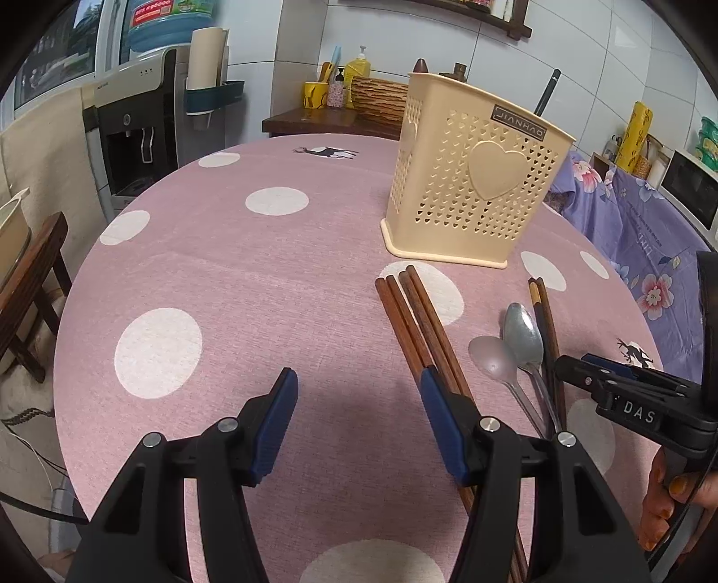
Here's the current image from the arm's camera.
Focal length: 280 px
Input: What depth would a depth sensor at the camera report for the surface at x=477, y=157?
Options: 29.6 cm | 16.9 cm
Output: 16.9 cm
Input: What depth would a depth sensor at the camera report for the surface at x=177, y=180?
Options: 21.0 cm | 30.1 cm
Output: 30.1 cm
Input: What depth would a depth sensor at the camera report for the surface at x=571, y=261?
Options: 44.8 cm | 63.2 cm | 31.8 cm | 89.0 cm
Output: 31.8 cm
Input: What depth would a depth sensor at the camera report for the surface at x=511, y=218?
Options: 21.4 cm | 30.4 cm
Output: 21.4 cm
Input: What depth would a depth sensor at the camera report for the surface at x=296, y=215?
Options: 26.3 cm | 12.9 cm
Output: 26.3 cm
Input: What depth would a depth sensor at the camera report for the surface at x=261, y=84?
Options: 31.5 cm | 17.2 cm | 57.6 cm | 105.6 cm
Output: 57.6 cm
Input: Please report the distance between the lens and the surface at x=405, y=359.
Options: 11.7 cm | 16.8 cm
Output: 16.8 cm
Input: Could you work out the distance between the surface at x=177, y=180 and the surface at x=511, y=218?
Options: 19.7 cm | 9.3 cm | 41.7 cm | 4.4 cm
Output: 41.7 cm
